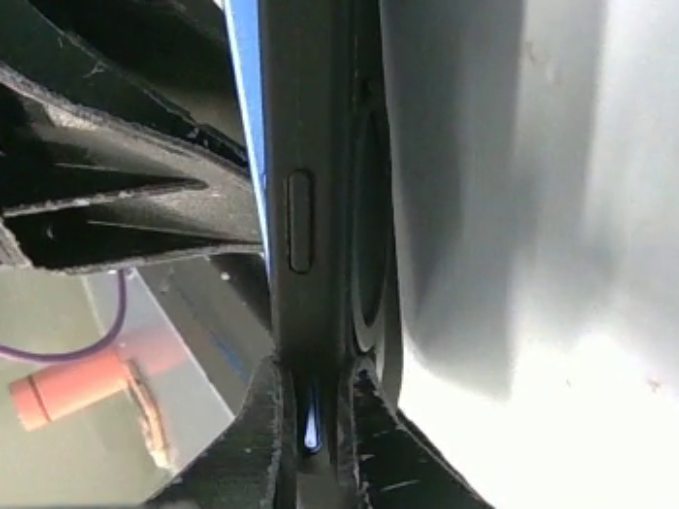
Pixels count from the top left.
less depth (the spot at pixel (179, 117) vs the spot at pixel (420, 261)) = spot at pixel (179, 117)
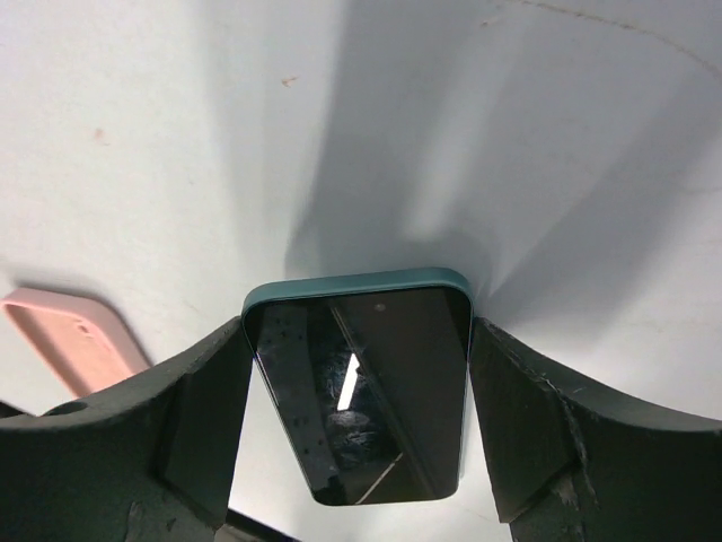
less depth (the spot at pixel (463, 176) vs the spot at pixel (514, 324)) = spot at pixel (463, 176)
